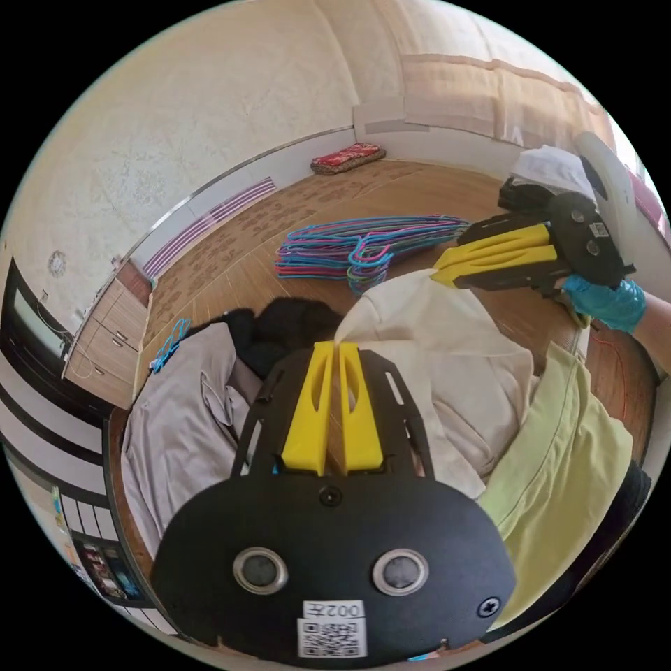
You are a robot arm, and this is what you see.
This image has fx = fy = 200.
[INFO] far object the spot at pixel 217,232 vs the spot at pixel 407,509: The spot at pixel 217,232
[INFO] depth excess of the spot at pixel 184,282 over the spot at pixel 293,467: 88 centimeters
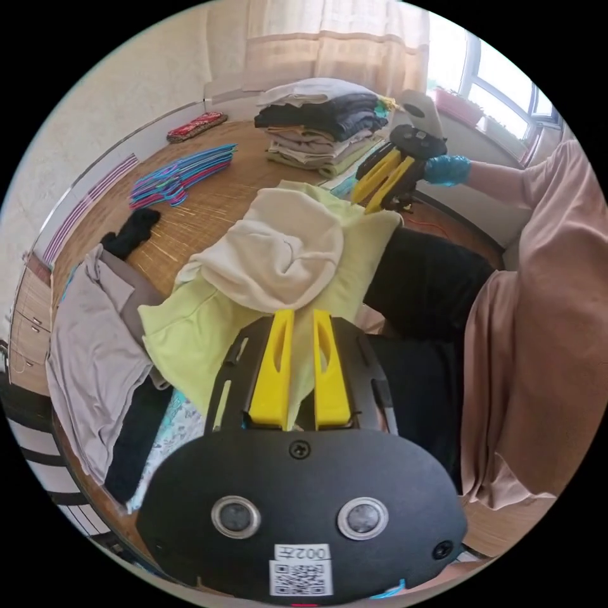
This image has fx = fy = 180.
[INFO] far object the spot at pixel 249,156 vs the spot at pixel 418,227: The spot at pixel 418,227
[INFO] depth excess of the spot at pixel 189,209 over the spot at pixel 446,329: 22 centimeters
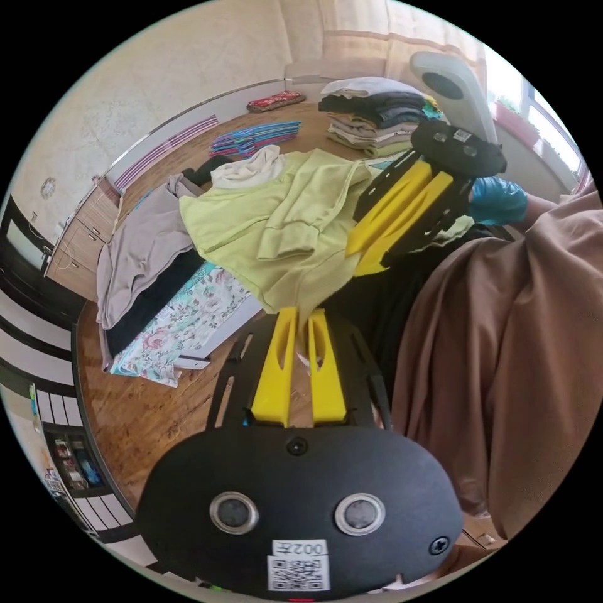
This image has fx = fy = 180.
[INFO] far object the spot at pixel 166,421 vs the spot at pixel 181,325: The spot at pixel 166,421
